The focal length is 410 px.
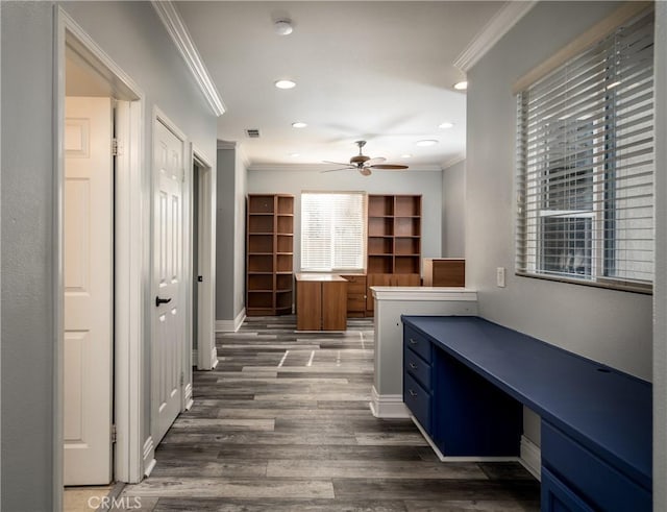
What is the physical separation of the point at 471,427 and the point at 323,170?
6114 mm

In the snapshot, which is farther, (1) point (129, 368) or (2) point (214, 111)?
(2) point (214, 111)

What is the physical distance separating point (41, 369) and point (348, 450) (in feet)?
6.10

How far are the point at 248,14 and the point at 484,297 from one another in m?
2.47

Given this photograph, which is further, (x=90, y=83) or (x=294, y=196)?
(x=294, y=196)

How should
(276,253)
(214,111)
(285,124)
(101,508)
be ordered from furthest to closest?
(276,253), (285,124), (214,111), (101,508)

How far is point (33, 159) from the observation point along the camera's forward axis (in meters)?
1.28

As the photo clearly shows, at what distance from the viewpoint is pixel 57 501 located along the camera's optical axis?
1.41 m

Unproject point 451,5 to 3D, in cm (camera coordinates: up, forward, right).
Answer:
(153, 252, 72)

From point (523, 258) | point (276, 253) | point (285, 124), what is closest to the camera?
point (523, 258)

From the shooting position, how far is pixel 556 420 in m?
1.22

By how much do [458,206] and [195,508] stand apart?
20.4 feet

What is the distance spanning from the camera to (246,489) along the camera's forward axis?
2174mm

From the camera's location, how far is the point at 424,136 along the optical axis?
18.5 ft

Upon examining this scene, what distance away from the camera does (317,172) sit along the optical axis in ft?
25.8

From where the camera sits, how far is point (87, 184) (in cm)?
212

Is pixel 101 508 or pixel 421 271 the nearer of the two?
pixel 101 508

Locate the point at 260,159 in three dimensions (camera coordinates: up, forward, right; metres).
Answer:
(1.70, 7.24, -1.29)

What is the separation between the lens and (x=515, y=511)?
2004mm

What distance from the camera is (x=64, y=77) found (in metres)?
1.41

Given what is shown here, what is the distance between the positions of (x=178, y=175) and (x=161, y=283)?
33.7 inches

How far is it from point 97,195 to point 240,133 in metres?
3.64

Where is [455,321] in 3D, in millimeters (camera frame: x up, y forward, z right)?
(-459, 2877, 856)
